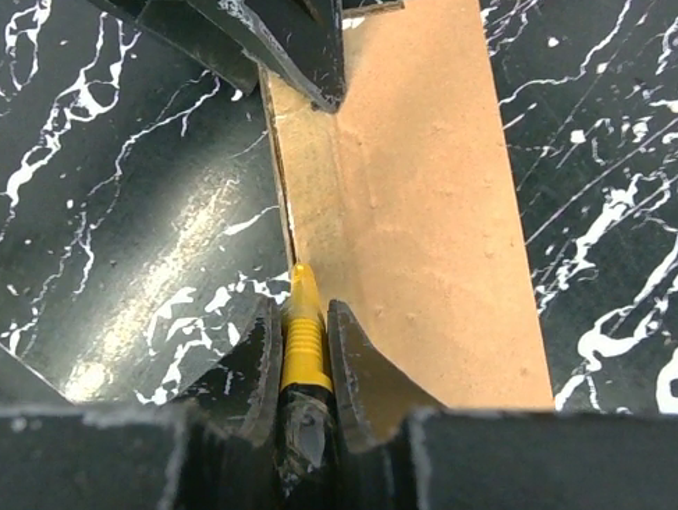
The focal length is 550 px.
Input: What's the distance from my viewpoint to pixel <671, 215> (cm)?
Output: I'd estimate 26.7 cm.
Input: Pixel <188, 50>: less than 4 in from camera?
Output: nope
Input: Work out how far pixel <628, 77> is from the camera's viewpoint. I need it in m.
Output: It's about 0.269 m away.
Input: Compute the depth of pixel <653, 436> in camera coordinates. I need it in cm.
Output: I'd say 3.5 cm.
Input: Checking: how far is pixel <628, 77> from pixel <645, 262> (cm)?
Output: My estimate is 9.1 cm.
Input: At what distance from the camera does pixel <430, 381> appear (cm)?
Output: Around 25.6 cm.
